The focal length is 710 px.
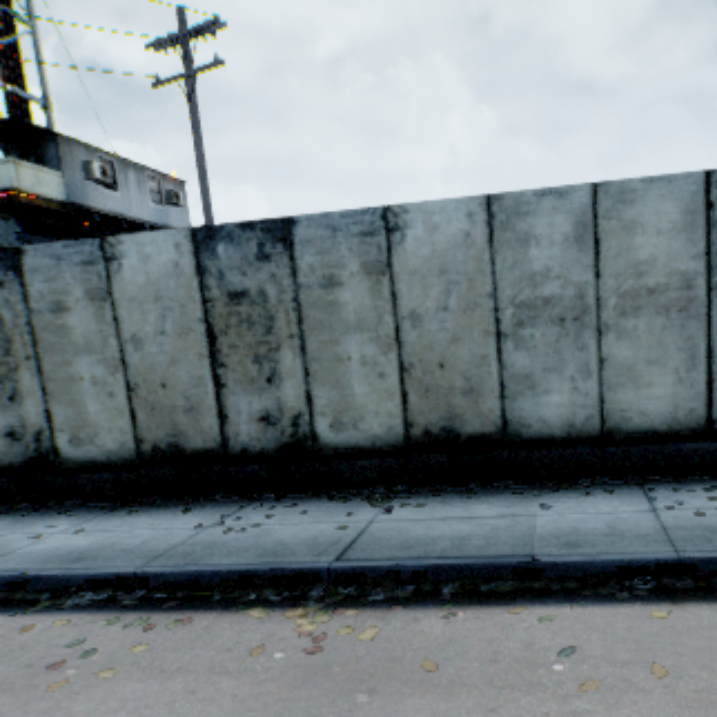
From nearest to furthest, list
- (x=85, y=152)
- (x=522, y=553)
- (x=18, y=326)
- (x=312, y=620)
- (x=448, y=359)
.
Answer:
(x=312, y=620), (x=522, y=553), (x=448, y=359), (x=18, y=326), (x=85, y=152)

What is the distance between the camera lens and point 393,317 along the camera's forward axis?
8.89m

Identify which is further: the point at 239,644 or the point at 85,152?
the point at 85,152

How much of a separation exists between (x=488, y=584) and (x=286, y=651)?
5.86 feet

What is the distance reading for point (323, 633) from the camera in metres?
5.09

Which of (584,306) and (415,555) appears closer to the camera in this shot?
(415,555)

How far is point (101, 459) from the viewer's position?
33.0 ft

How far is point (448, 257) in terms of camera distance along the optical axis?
8.68 m

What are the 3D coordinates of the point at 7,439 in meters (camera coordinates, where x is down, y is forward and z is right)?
(1.21, 10.44, -4.76)

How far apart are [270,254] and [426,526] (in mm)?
4061

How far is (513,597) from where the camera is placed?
5336mm

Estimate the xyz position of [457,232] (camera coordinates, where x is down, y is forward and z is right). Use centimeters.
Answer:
(-142, 864, 121)

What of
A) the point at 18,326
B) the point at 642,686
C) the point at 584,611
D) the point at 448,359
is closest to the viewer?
the point at 642,686

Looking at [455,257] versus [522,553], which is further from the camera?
[455,257]

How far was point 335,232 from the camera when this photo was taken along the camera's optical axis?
9038 mm

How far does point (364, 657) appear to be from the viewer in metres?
4.58

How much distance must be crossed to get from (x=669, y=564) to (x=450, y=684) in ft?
7.66

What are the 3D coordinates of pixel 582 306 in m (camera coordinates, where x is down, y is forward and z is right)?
(-0.58, 8.27, 2.64)

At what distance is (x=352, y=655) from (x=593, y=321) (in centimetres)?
518

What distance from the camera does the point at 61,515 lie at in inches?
375

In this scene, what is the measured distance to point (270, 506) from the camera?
28.7ft

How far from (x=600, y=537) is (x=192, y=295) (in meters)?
5.98

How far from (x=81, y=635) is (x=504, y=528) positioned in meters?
3.77
